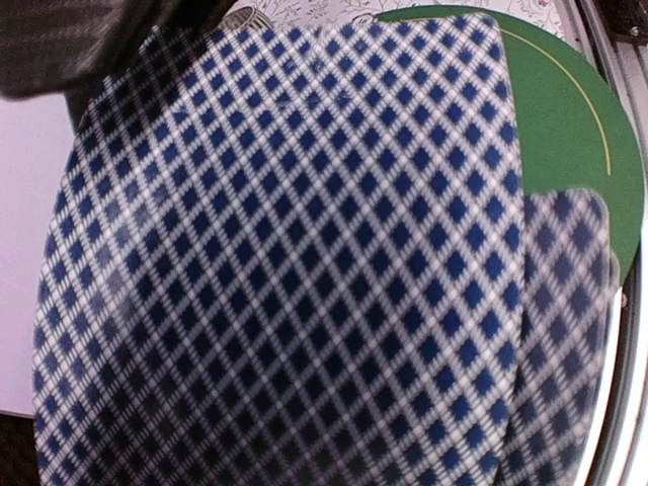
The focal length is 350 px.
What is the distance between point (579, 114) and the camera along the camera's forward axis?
0.813ft

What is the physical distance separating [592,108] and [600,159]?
5.9cm

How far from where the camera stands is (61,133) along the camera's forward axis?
457 mm

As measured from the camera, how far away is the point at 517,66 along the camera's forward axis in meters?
0.293

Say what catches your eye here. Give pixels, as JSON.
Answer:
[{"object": "playing cards", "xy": [285, 263]}]

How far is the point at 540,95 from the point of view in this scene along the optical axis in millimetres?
272

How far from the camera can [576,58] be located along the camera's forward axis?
10.43 inches

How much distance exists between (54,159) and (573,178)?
2.319 feet

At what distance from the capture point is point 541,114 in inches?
10.48

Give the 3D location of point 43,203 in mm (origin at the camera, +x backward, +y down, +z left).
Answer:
(-447, -60, 467)

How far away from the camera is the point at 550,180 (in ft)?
0.800

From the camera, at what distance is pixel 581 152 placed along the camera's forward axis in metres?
0.237

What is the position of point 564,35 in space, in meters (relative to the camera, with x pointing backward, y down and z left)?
(-0.282, -0.234, -0.281)
